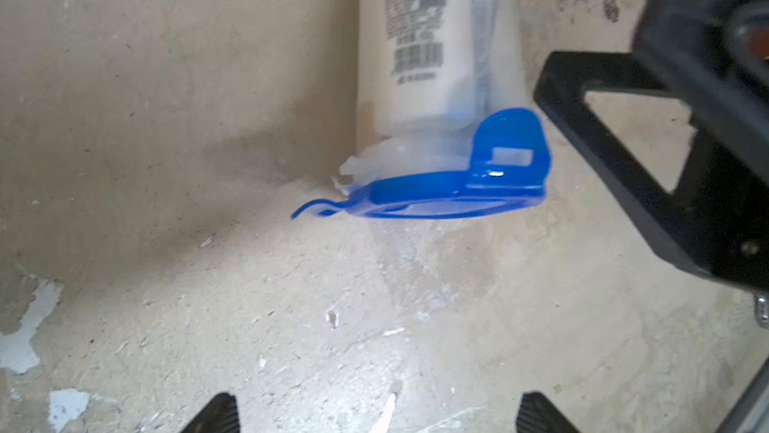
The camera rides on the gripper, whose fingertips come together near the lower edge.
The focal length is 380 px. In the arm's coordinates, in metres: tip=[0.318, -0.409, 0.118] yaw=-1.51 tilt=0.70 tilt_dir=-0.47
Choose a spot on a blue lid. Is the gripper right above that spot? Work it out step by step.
Blue lid: at (501, 184)
Going straight down, the gripper lands at: (300, 334)
Gap right in the picture ≈ 0.052 m
Gap up in the picture ≈ 0.060 m
Picture right, in the arm's axes = (cos(yaw), sin(yaw)) = (cos(-1.51), sin(-1.51)) = (0.061, -0.998)
Picture up, in the arm's axes = (-sin(yaw), cos(yaw)) = (0.998, 0.061)
Move = gap right × picture right + gap up × picture up = 0.052 × (0.061, -0.998) + 0.060 × (0.998, 0.061) = (0.063, -0.048) m
Target = tip + move = (0.318, -0.409) + (0.063, -0.048) = (0.381, -0.457) m
Length of the move = √(0.063² + (-0.048)²) = 0.079 m
Lined up (within 0.02 m)? 0.079 ≥ 0.02, so no
